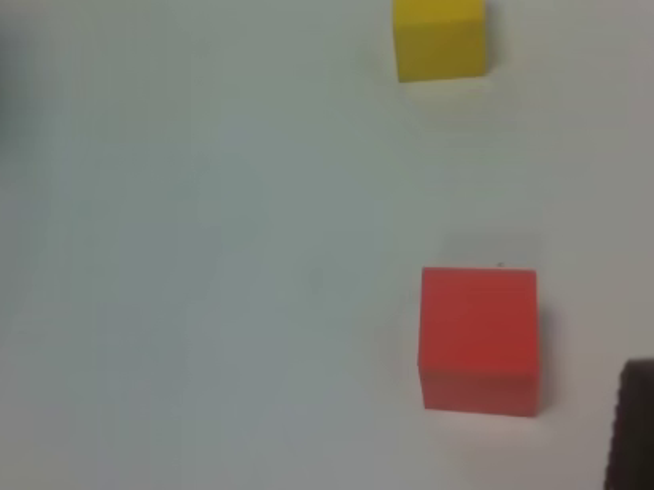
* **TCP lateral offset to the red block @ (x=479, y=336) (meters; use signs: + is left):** -0.085
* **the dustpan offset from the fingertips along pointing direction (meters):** Not found.
